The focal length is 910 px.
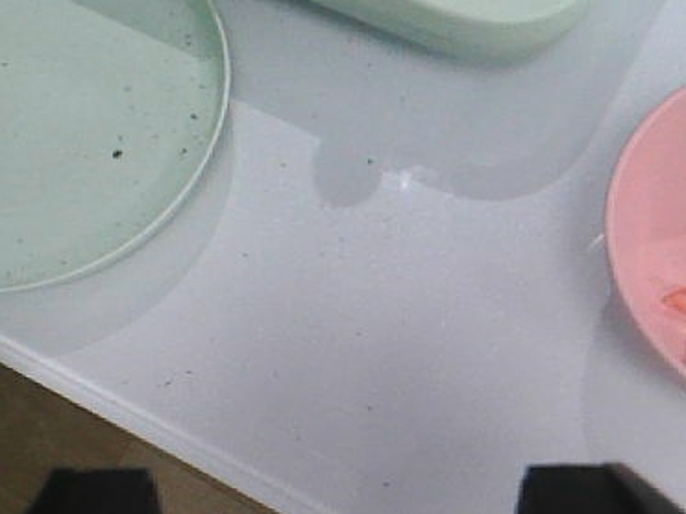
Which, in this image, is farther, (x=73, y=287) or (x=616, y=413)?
(x=73, y=287)

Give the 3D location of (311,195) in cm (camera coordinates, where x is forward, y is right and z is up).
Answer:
(38.3, -1.3, 2.6)

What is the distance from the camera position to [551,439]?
339mm

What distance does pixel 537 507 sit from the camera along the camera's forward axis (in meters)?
0.102

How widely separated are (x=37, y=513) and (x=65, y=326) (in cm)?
28.1

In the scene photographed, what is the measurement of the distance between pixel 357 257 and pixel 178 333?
0.079 meters

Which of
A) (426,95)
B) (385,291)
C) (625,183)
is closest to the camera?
(625,183)

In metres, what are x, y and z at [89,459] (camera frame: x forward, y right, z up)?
(1.127, -0.317, -0.254)

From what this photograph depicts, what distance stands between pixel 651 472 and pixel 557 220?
0.341 ft

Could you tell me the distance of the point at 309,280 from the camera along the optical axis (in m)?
0.369

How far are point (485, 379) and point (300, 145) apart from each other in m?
0.127

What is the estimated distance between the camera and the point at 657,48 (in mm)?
398

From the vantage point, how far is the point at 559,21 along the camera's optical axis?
0.345 metres

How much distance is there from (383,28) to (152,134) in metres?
0.108

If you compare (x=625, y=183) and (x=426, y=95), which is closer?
(x=625, y=183)

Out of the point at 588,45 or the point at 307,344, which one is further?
the point at 588,45

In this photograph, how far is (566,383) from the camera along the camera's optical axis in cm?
34.6

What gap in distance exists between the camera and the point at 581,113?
38.9cm

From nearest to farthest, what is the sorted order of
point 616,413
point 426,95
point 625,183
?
point 625,183 < point 616,413 < point 426,95

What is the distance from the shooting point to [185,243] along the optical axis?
378mm

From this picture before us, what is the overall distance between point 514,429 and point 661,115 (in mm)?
123

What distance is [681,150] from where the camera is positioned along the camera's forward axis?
0.334 metres

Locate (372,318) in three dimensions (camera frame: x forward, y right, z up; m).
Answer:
(0.361, 0.012, -0.025)
